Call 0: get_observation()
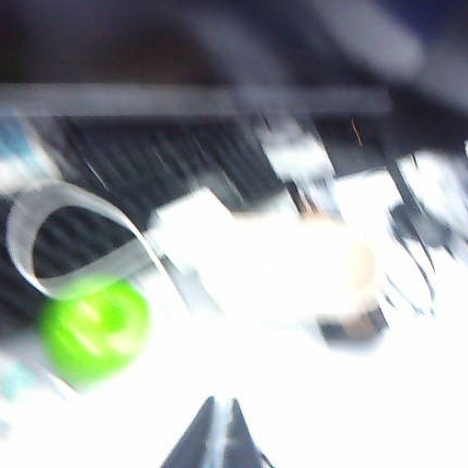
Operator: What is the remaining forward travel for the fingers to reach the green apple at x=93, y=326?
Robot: About 21.7 cm
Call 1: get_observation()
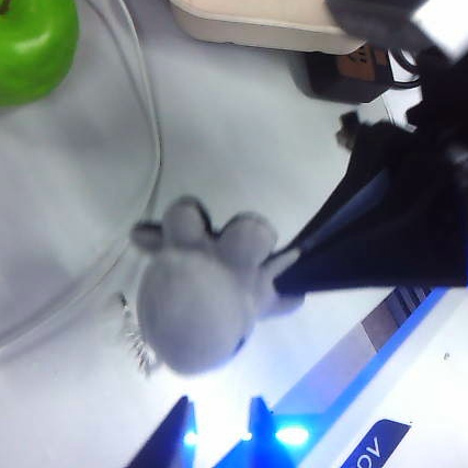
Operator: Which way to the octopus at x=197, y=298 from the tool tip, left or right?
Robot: Left
